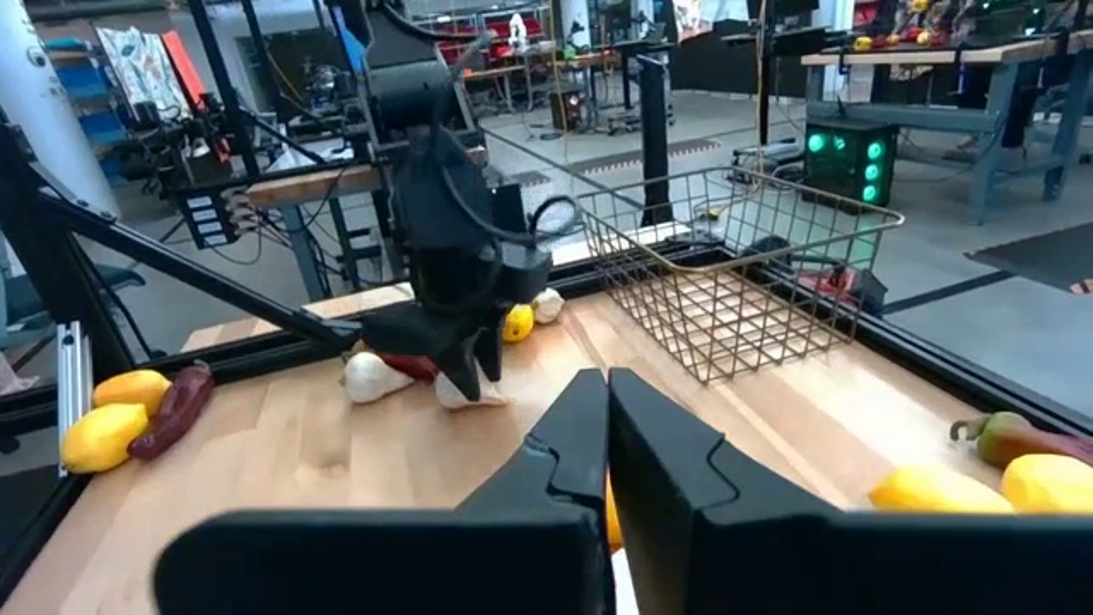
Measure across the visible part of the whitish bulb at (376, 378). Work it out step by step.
True size ≈ 4.7 cm
Edge pixels: (364, 352), (383, 394)
Size in pixels = √((383 - 364)² + (394 - 352)²) = 46 px
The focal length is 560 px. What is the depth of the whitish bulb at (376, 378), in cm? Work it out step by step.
Depth = focal length · true size / size in pixels = 560 · 4.7 / 46 = 57.2 cm
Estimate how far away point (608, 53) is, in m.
5.085
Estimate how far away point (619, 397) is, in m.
0.091
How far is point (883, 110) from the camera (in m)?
3.225
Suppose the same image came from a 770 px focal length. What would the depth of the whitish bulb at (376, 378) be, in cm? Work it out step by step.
Depth = focal length · true size / size in pixels = 770 · 4.7 / 46 = 78.7 cm
